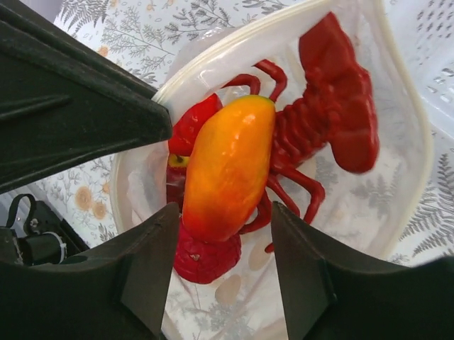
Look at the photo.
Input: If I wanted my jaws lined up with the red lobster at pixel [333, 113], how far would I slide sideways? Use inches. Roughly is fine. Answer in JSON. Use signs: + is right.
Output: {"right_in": 2}
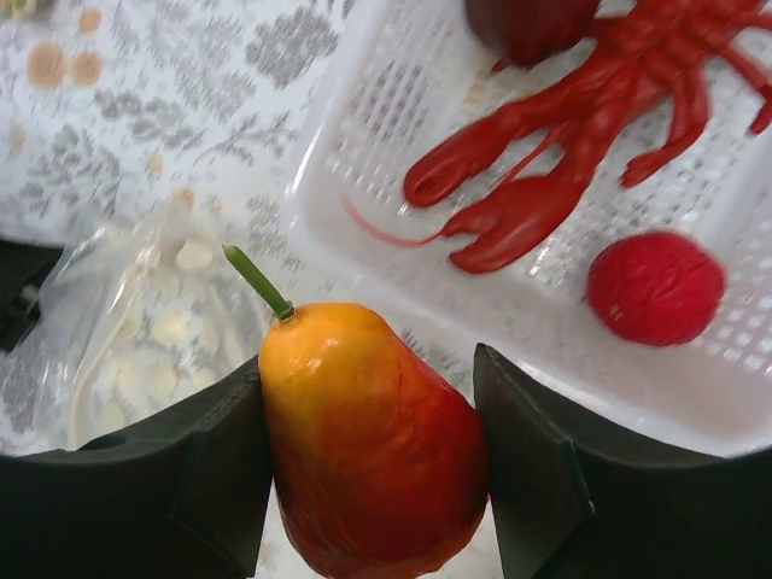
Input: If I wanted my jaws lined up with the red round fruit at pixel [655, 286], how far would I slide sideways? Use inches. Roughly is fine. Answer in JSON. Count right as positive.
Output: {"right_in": 5}
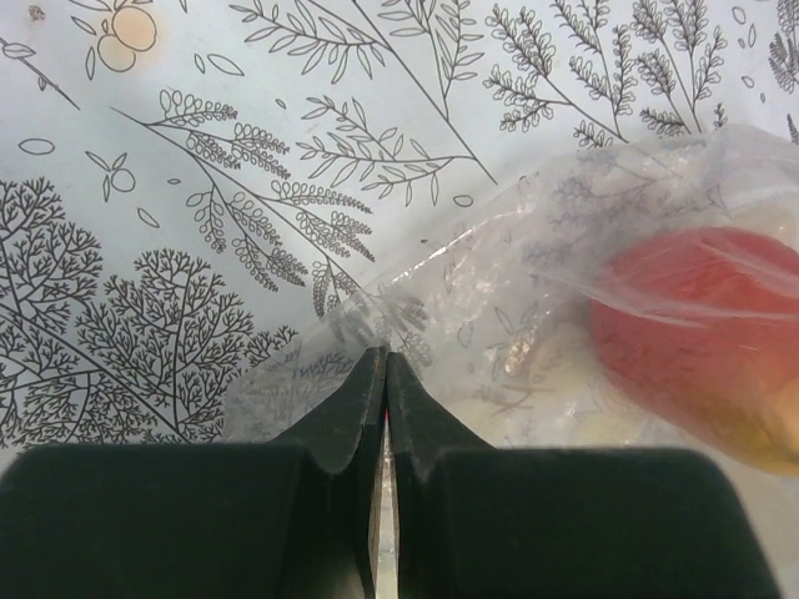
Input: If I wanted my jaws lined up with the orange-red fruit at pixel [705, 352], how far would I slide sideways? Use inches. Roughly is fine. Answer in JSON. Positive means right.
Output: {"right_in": 3}
